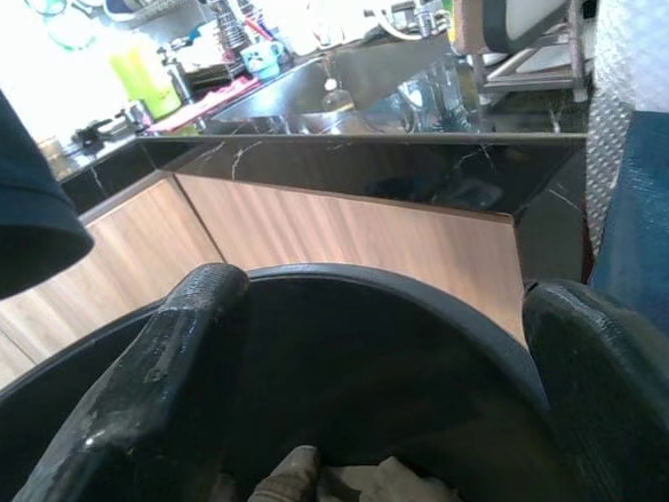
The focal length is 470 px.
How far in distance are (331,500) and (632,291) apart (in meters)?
0.248

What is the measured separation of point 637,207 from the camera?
11.53 inches

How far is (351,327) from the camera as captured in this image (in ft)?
0.739

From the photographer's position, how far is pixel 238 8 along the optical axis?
1.382 metres

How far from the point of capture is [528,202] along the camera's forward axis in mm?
449

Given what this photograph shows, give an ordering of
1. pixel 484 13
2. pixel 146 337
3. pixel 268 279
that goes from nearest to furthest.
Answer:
1. pixel 146 337
2. pixel 268 279
3. pixel 484 13

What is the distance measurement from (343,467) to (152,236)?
3.980 feet

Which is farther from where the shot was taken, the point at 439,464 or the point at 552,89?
the point at 552,89

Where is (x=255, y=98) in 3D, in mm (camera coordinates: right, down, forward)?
(-210, -406, 1232)

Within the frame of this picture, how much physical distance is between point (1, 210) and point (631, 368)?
0.921 ft

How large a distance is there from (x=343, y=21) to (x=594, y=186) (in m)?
1.071

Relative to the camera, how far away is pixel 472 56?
1.609 ft

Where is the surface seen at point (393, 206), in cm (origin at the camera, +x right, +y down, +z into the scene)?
(8.0, -6.0, 61.9)

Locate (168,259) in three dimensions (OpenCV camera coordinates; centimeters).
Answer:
(-50.0, 2.4, 140.7)

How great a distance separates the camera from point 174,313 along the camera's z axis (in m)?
0.072

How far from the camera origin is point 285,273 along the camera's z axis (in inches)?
9.02

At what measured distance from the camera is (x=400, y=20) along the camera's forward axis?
1.089m

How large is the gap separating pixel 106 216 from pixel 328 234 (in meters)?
0.770

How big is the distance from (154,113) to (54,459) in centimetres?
153.8

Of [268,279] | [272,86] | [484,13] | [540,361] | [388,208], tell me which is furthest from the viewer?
[272,86]

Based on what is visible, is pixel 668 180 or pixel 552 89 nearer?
pixel 668 180

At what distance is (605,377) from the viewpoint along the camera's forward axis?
0.228 ft

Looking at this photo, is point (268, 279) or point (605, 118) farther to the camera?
point (605, 118)
